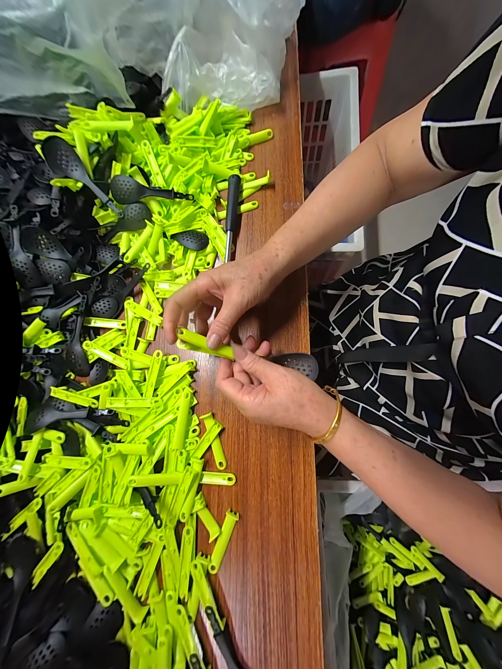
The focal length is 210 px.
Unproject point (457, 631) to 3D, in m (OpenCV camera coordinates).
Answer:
(0.478, 0.688, 0.490)

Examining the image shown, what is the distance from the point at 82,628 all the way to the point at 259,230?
0.59 meters

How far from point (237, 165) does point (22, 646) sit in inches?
28.74

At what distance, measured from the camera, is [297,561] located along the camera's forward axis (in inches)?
10.35

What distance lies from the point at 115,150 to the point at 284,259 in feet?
1.15

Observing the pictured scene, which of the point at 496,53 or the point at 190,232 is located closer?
the point at 496,53

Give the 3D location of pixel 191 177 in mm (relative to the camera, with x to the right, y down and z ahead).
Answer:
(-101, -266, 358)

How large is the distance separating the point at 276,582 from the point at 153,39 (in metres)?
0.82

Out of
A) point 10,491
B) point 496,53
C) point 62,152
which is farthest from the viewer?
point 62,152

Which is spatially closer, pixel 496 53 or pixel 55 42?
pixel 496 53

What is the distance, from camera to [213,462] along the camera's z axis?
296 millimetres

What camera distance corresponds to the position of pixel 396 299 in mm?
349

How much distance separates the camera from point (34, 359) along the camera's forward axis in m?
0.32

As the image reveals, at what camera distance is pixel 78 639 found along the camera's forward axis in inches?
10.15

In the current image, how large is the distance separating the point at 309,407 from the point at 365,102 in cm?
140.4

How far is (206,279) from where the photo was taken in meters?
0.24

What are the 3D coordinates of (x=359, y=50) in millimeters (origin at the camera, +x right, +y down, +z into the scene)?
(391, -1027, 765)

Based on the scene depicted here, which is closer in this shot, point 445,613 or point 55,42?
point 55,42

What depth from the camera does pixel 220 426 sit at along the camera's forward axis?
0.30 m

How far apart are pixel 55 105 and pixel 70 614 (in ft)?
2.48

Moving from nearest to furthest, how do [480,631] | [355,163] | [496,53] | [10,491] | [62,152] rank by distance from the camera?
[496,53], [355,163], [10,491], [62,152], [480,631]

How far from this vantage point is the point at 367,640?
499 millimetres

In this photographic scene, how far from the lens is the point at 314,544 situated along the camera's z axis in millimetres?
262
